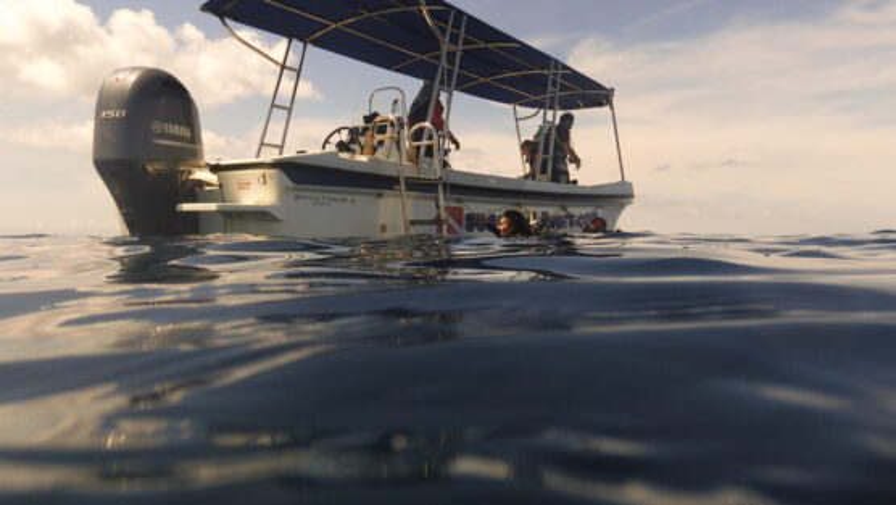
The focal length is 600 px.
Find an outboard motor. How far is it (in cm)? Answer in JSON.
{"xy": [147, 149], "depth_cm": 406.0}
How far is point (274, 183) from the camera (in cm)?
425.4
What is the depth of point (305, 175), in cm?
431.9
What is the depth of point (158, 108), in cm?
411.1
